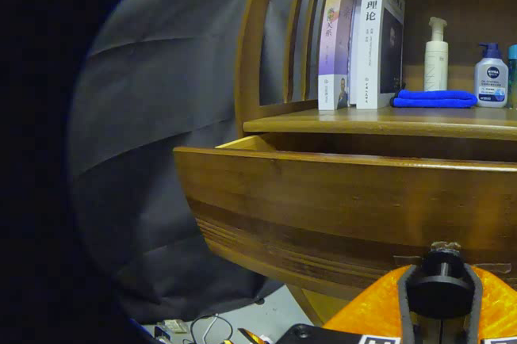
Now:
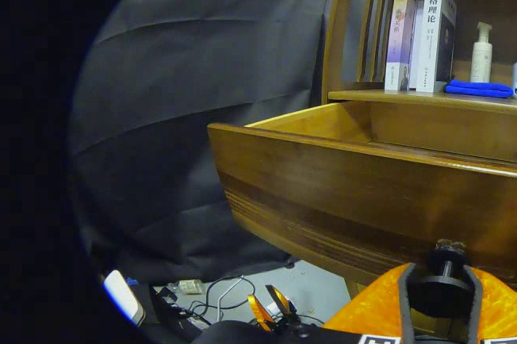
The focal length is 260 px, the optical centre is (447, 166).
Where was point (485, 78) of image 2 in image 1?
[442, 85]
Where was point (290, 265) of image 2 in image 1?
[260, 301]
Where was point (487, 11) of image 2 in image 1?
[440, 6]
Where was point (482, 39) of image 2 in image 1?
[436, 37]
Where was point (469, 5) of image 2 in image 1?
[419, 0]
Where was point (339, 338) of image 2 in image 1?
on the gripper
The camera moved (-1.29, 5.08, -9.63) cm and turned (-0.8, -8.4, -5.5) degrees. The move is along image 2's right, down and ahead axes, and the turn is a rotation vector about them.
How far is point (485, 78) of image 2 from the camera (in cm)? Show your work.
Match in image 1: (442, 85)
Lens distortion: too large to triangulate
Depth ≈ 54.0 cm
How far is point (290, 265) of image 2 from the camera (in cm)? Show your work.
Match in image 1: (260, 301)
Lens distortion: too large to triangulate
Depth ≈ 93.5 cm
